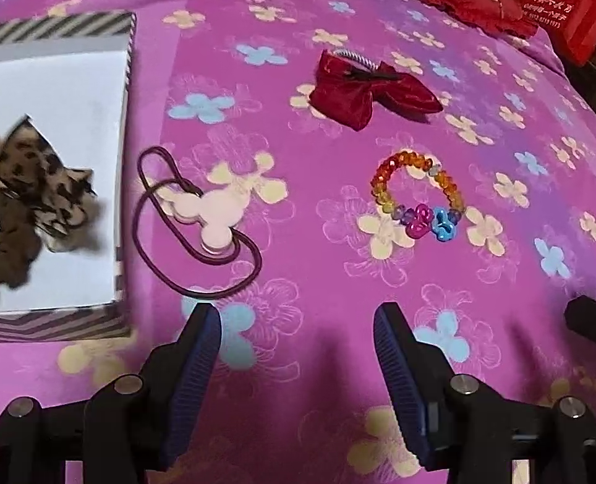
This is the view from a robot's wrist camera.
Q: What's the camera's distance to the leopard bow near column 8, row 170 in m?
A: 0.116
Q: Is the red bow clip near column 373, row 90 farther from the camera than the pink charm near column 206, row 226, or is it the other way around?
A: red bow clip
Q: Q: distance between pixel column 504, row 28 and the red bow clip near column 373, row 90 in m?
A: 0.505
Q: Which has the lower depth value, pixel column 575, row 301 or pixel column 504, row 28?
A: pixel column 575, row 301
